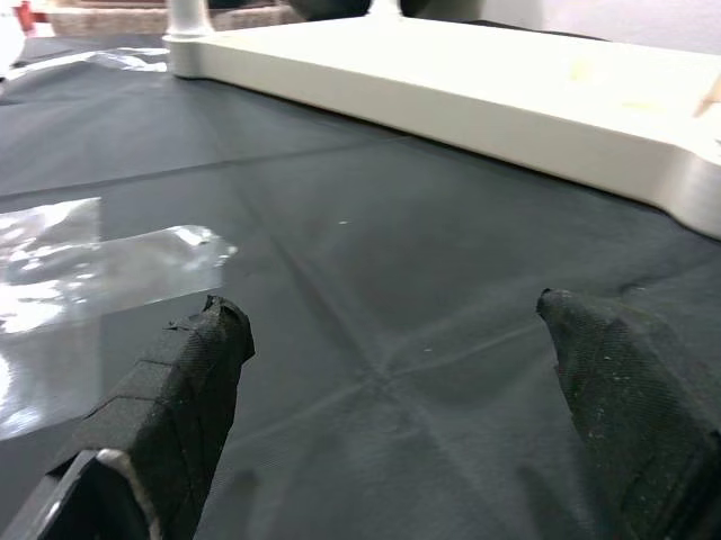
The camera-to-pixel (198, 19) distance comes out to 43.6 cm.
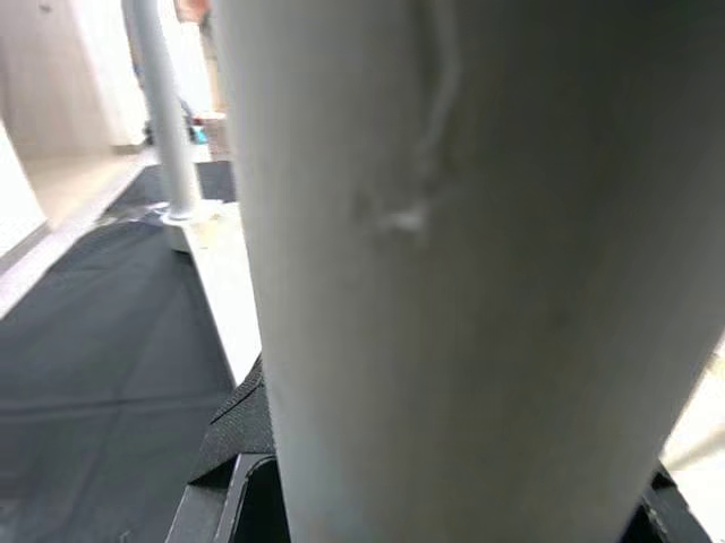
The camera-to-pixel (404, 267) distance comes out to 4.9 cm.
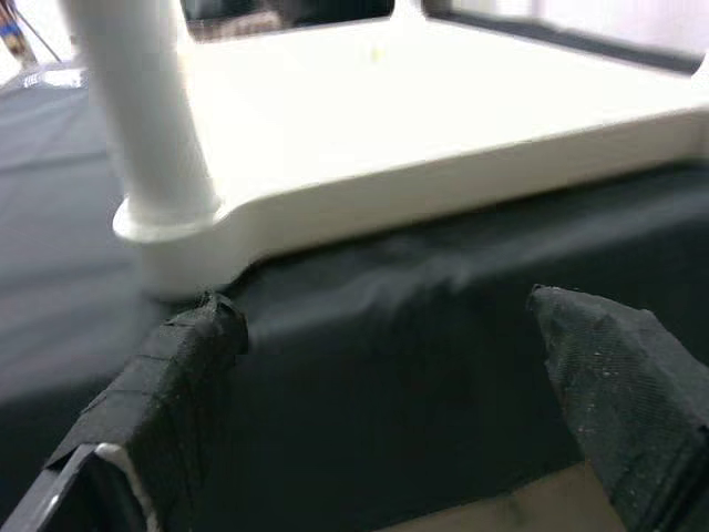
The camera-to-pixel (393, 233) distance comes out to 21.1 cm.
